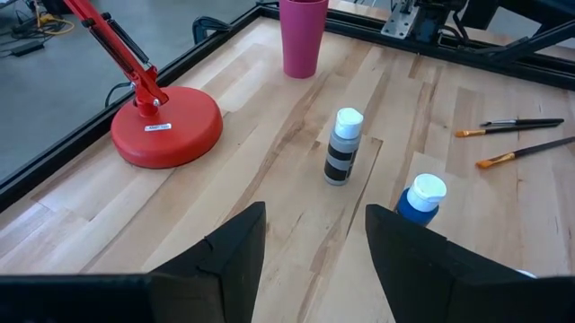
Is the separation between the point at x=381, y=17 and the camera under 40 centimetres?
nope
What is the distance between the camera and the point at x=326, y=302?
27.3 centimetres
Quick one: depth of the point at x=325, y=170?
36.2 centimetres
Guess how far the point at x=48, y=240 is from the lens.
30.5 centimetres
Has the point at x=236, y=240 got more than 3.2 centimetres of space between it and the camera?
yep
